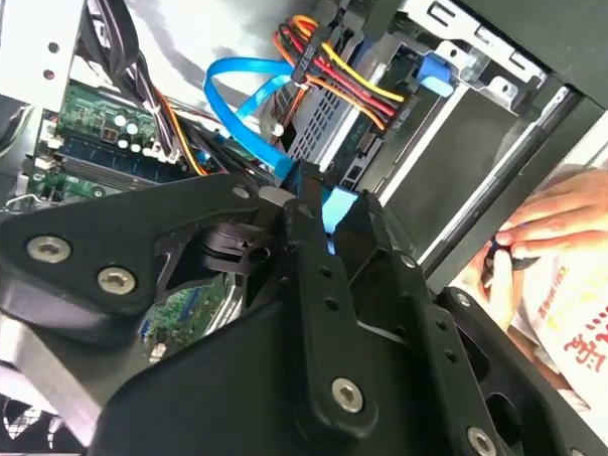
distance the surface at column 319, row 244 to the surface at column 568, row 135: 16.2 cm.
foreground pick, the surface at column 568, row 135 vs the surface at column 341, row 13: The surface at column 568, row 135.
distance the surface at column 324, row 126 to the surface at column 399, row 406: 16.9 cm.
excess range of the surface at column 324, row 126 relative to the surface at column 561, row 69: 4.7 cm.
depth reading for the surface at column 319, row 244: 10.1 cm.
the surface at column 399, row 406 distance to camera: 7.4 cm.
distance camera to the surface at column 467, row 374: 8.0 cm.
